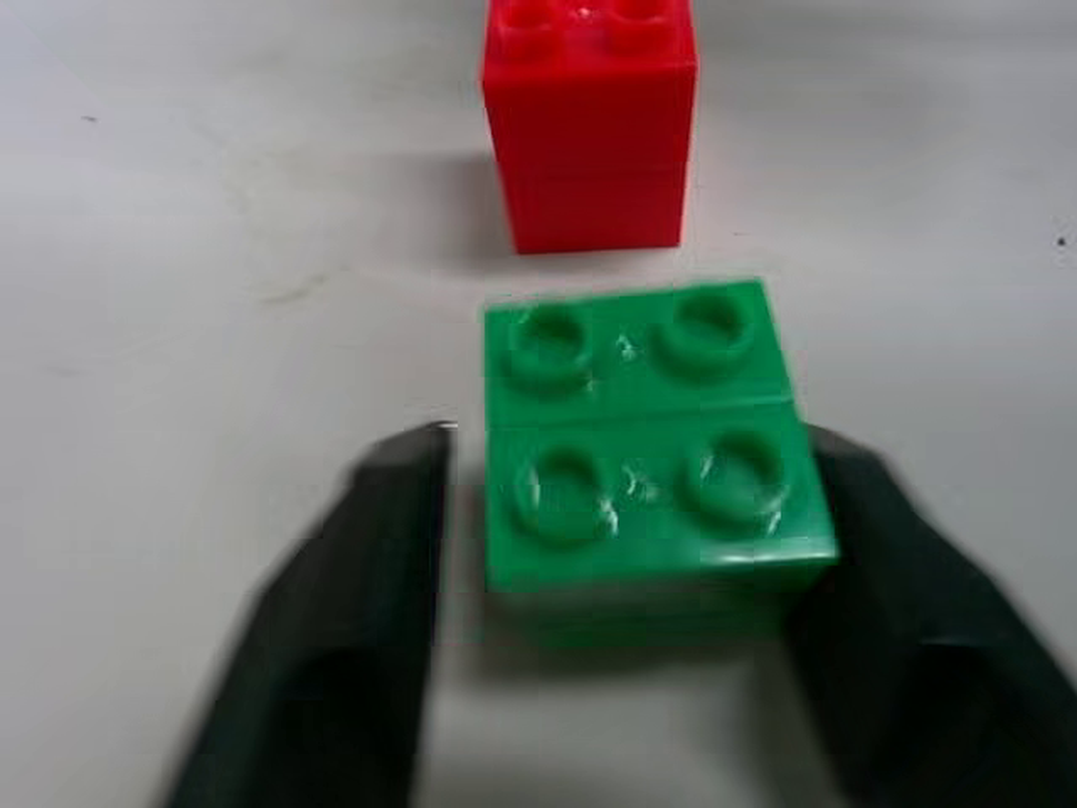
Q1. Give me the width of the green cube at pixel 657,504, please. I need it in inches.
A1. 1.4

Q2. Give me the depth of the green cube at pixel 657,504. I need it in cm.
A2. 7.1

